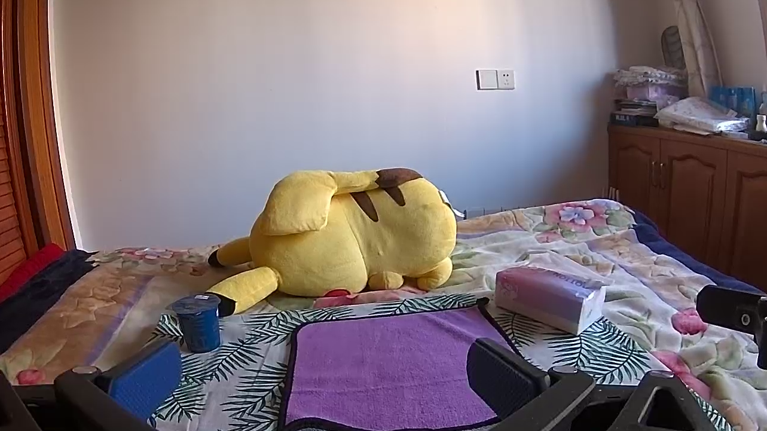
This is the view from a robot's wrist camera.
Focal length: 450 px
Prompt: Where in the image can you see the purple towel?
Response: (x=389, y=369)

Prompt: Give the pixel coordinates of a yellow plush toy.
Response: (x=353, y=244)

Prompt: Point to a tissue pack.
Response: (x=550, y=297)

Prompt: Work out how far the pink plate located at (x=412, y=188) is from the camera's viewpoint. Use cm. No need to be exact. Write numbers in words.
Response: No pink plate in this image

